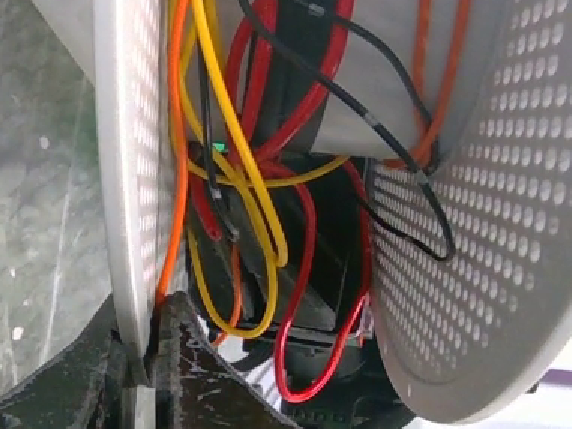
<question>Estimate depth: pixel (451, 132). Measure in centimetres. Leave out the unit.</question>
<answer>19.7</answer>
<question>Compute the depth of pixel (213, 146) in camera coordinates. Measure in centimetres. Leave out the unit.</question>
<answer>16.4</answer>
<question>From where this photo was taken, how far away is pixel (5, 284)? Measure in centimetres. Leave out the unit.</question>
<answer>27.6</answer>
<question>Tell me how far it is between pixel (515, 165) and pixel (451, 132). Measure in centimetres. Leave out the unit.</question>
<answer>3.6</answer>
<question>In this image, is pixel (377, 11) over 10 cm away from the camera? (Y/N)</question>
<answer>Y</answer>
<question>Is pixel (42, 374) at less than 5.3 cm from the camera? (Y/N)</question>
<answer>N</answer>
